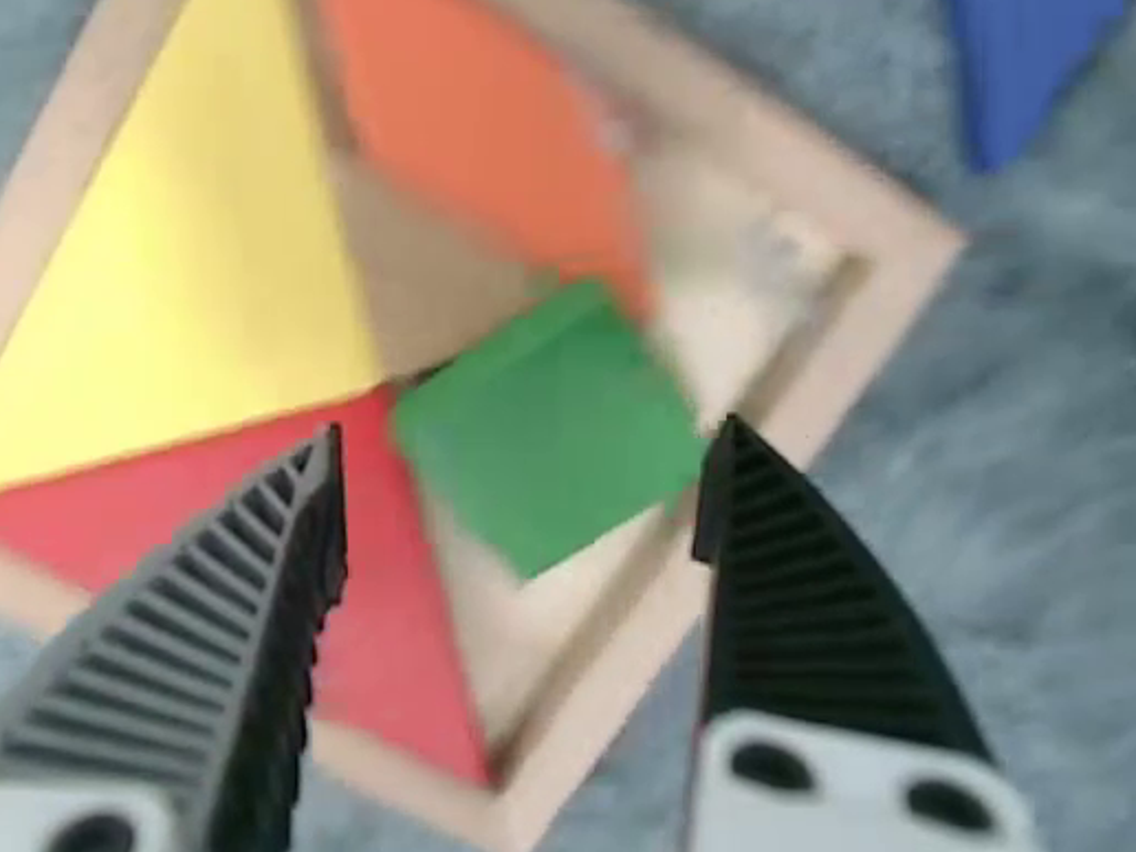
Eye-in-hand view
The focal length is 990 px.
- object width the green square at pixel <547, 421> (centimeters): 3.8
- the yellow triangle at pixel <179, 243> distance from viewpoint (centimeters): 14.0
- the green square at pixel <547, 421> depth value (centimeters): 14.3
